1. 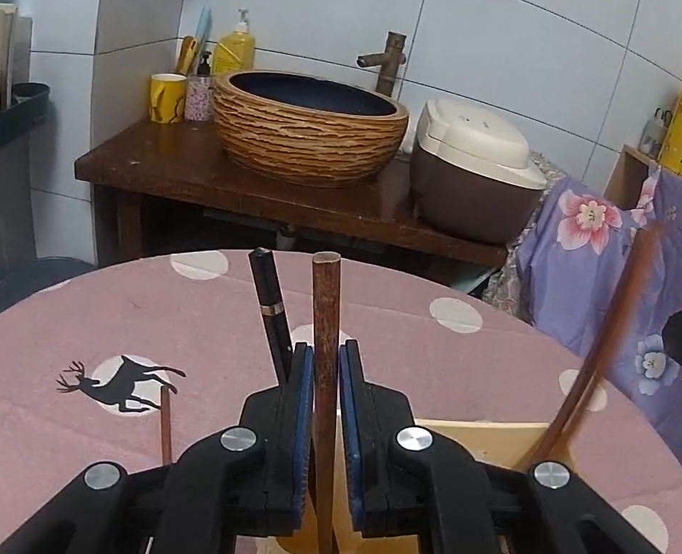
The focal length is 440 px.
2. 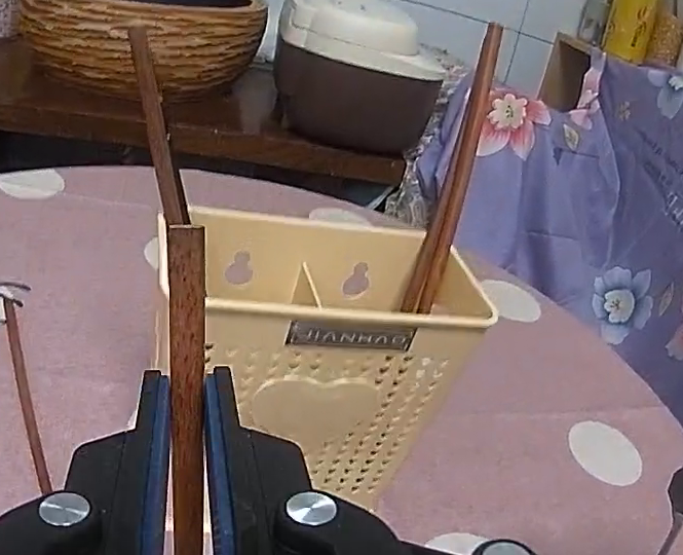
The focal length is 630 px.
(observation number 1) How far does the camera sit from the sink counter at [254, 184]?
728mm.
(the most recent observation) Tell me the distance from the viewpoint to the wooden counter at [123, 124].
756mm.
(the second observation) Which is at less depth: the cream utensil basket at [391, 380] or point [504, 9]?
The cream utensil basket at [391, 380].
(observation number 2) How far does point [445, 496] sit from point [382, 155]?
580mm.
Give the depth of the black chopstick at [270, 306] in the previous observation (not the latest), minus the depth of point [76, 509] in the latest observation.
86mm.
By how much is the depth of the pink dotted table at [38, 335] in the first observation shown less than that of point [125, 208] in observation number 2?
215mm.
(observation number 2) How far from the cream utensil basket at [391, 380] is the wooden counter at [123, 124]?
620mm.
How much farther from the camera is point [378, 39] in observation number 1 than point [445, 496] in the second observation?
583mm.
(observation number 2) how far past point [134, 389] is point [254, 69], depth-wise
713mm.
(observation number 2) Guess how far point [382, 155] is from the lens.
872mm.
